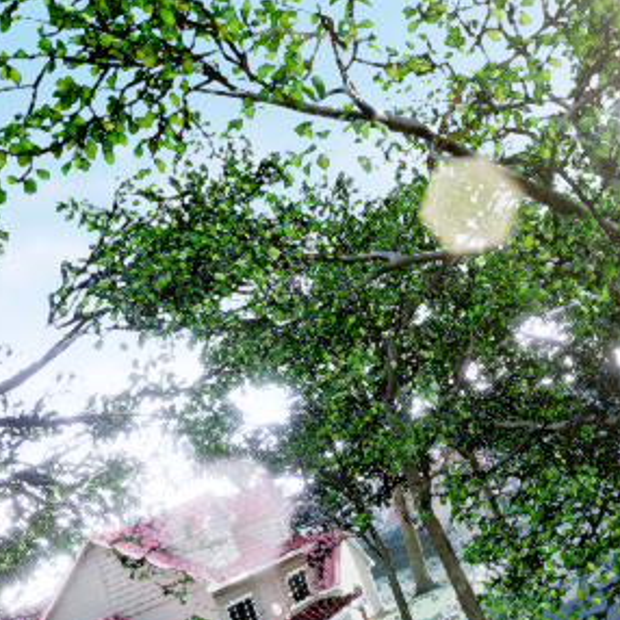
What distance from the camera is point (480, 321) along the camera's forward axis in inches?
825

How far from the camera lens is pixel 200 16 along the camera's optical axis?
24.1 ft

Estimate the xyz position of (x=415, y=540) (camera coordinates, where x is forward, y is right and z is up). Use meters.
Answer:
(48.60, 7.74, -16.70)

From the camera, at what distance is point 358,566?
45.8 meters

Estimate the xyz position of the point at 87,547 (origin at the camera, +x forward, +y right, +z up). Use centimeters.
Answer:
(2589, -802, -881)

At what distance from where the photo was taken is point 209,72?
7.38 m

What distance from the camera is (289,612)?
90.6 ft

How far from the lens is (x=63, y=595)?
85.6ft

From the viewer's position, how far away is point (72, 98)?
6.58 metres

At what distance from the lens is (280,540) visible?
29.7 metres

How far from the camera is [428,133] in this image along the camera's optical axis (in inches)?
346
